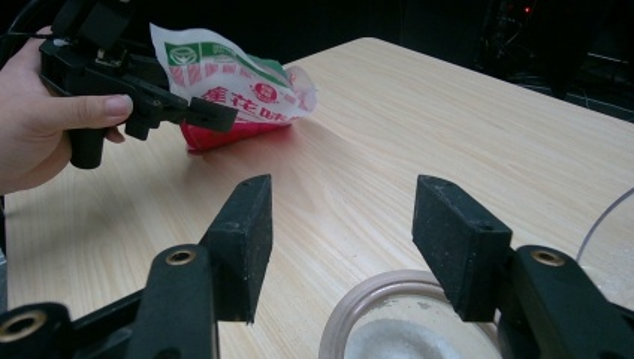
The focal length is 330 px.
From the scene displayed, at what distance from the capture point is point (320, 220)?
29.3 centimetres

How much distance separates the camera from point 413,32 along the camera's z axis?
1.44 meters

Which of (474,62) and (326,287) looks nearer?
(326,287)

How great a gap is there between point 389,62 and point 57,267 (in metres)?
0.51

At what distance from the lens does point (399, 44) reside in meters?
1.48

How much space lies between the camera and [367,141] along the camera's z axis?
0.38 metres

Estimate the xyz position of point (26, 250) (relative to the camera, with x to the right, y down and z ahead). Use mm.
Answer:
(-259, 64, 288)

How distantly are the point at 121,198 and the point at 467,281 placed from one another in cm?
34.9

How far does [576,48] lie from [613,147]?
1.25 m

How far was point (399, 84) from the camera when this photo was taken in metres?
0.48

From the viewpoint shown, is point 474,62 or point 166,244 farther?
point 474,62

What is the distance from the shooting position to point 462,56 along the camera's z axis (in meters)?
1.44

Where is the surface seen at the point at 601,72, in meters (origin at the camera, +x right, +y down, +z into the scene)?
(1.460, -0.546, 1.653)

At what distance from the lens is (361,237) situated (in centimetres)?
27.7

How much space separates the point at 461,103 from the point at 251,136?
275mm

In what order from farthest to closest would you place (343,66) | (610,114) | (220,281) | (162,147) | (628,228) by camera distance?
(610,114) > (343,66) > (162,147) > (628,228) > (220,281)

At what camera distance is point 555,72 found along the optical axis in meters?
1.42
